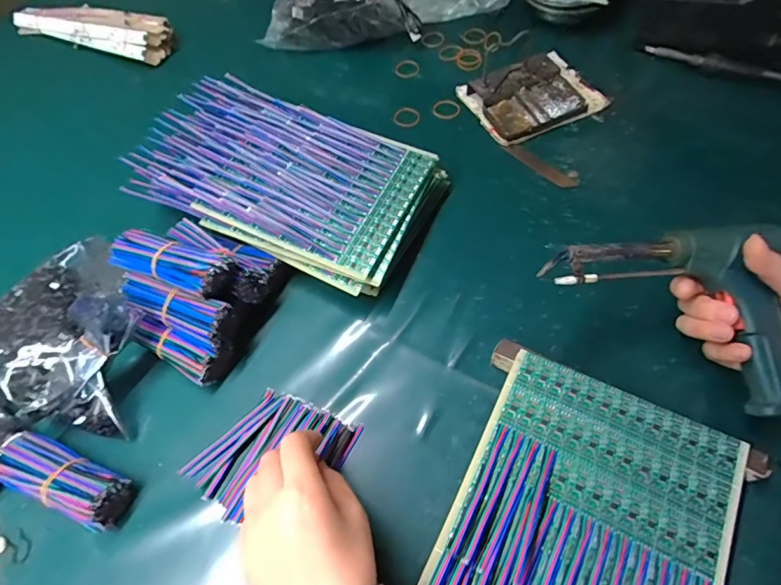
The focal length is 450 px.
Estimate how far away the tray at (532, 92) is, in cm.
54.8
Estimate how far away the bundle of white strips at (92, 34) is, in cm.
69.7
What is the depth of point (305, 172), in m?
0.44
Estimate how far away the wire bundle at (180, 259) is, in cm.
38.6
